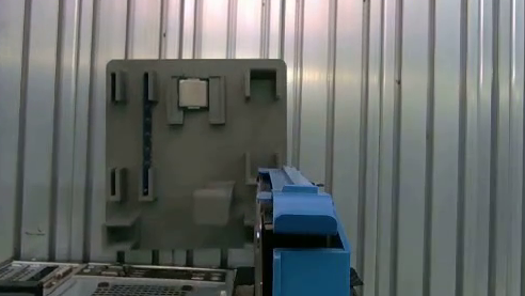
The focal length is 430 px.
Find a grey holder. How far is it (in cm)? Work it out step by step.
Pixel: (195, 124)
Opposite edges: (195, 60), (195, 248)
Apparent span = 248 − 60 = 188 px
Actual span ≈ 21.6 cm
Distance = focal length × actual span ÷ apparent span = 430 × 21.6 ÷ 188 = 49.4 cm
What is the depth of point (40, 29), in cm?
49.5
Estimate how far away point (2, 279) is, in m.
0.421
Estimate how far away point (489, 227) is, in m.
0.502
